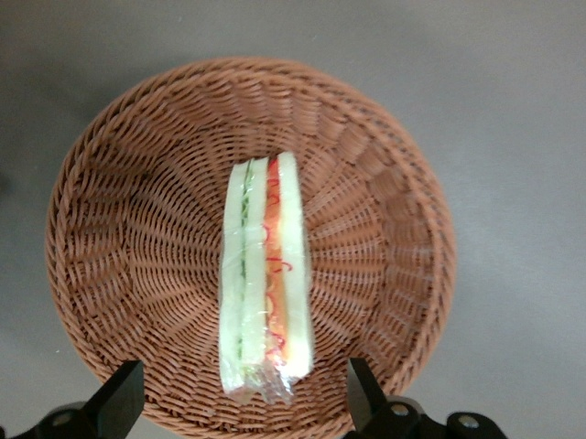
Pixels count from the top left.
Operator: What is the depth separation between the sandwich at 265,282 and point 180,117, the farther of the two?
Robot: 0.048m
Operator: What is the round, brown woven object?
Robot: A wicker basket.
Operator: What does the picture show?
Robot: A plastic-wrapped sandwich lies in a round brown woven basket on a grey surface, with two black gripper fingers at the bottom edge.
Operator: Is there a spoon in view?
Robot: No, there isn't.
